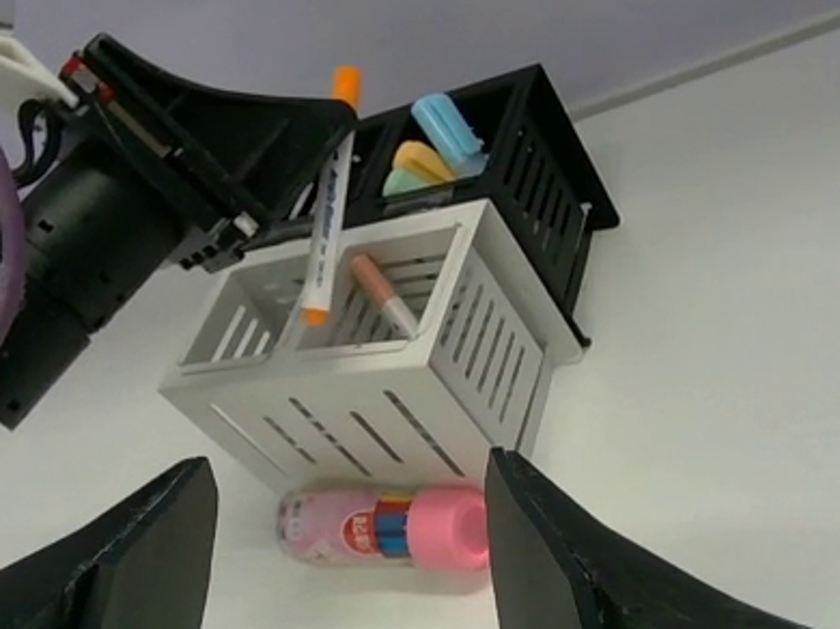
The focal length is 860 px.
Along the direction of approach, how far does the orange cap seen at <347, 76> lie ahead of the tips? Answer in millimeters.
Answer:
Around 273 mm forward.
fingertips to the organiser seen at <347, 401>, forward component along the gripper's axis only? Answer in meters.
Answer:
Estimated 0.176 m.
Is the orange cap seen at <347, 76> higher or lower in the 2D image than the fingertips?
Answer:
The orange cap seen at <347, 76> is higher in the 2D image.
